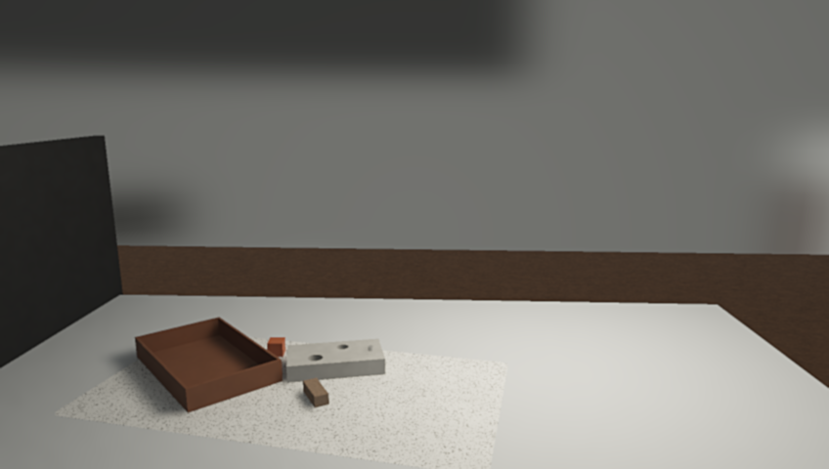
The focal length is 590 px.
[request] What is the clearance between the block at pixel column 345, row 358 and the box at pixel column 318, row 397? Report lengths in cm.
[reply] 3.0
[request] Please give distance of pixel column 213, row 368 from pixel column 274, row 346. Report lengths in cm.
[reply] 11.3
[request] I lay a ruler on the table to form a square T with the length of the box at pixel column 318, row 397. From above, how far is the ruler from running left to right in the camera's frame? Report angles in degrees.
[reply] 28
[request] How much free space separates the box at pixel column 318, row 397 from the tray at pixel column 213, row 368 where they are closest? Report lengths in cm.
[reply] 5.6
